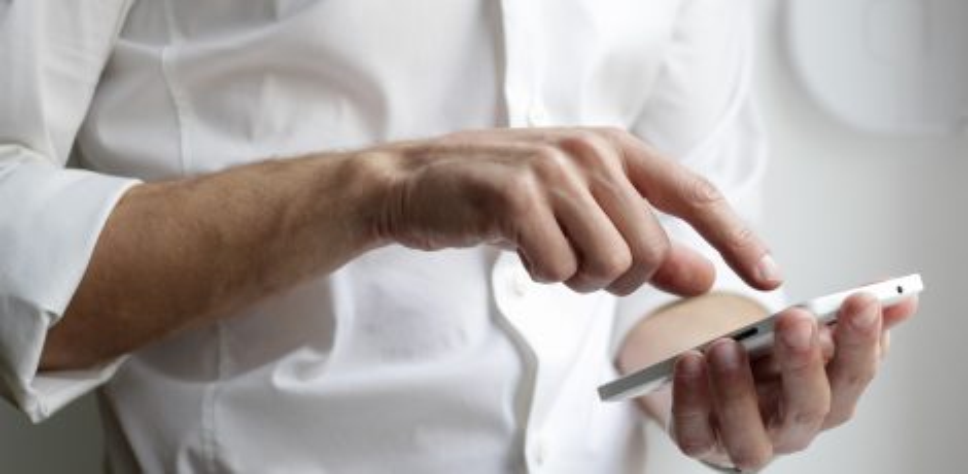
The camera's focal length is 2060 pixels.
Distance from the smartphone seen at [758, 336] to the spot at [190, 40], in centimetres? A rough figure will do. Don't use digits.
Twenty-eight centimetres.
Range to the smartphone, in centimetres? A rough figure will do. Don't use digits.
Eighty-two centimetres.
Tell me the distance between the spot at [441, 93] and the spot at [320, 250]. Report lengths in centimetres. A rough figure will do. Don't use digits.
Thirteen centimetres.
